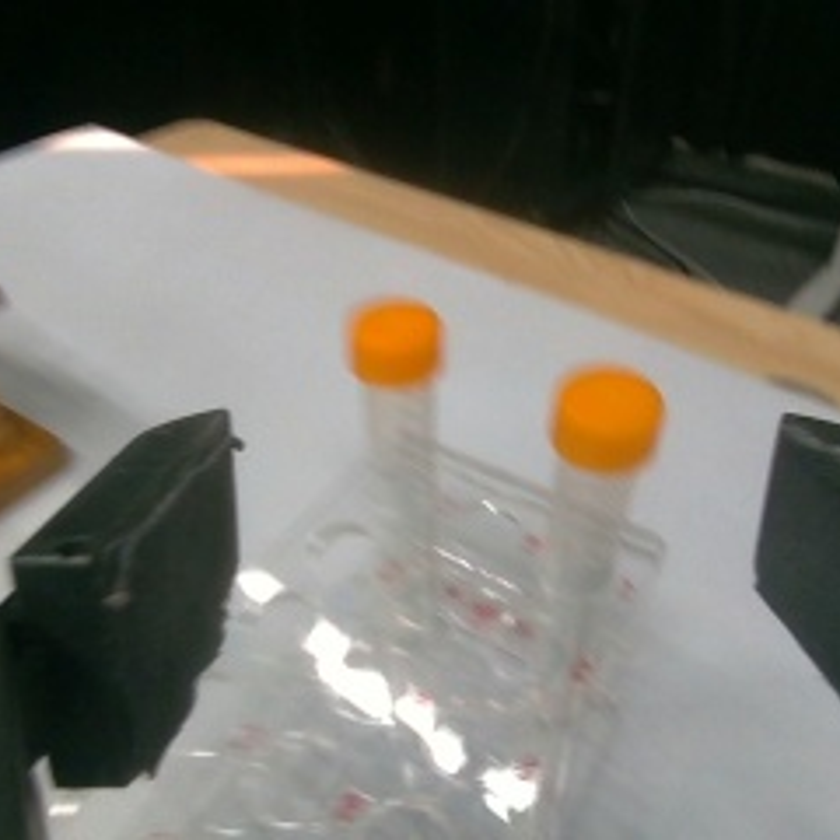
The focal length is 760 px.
Q1. Please work out how wide the orange cap at (x=610, y=407) is.
A. 3.2cm B. 1.9cm
A1. B

